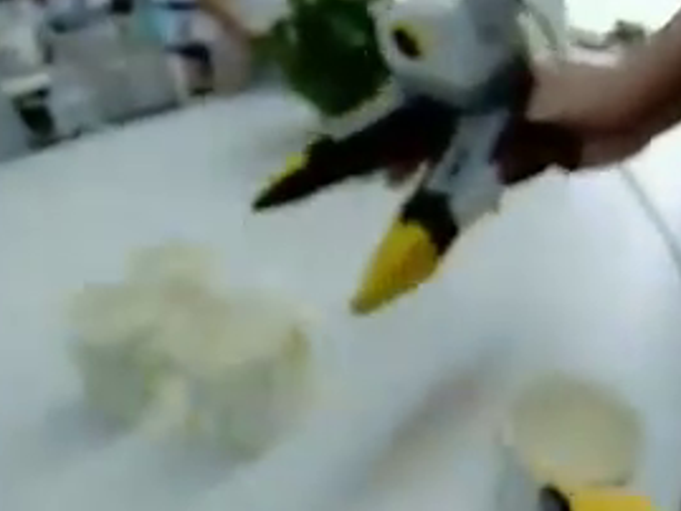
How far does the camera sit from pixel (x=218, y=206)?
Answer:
712 millimetres or so.
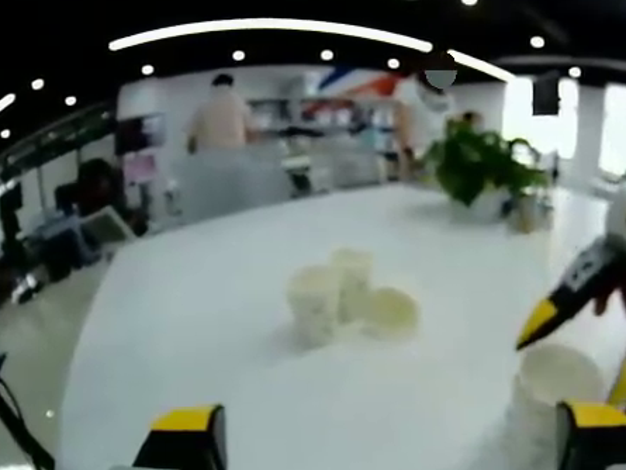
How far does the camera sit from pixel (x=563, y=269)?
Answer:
468 millimetres or so.
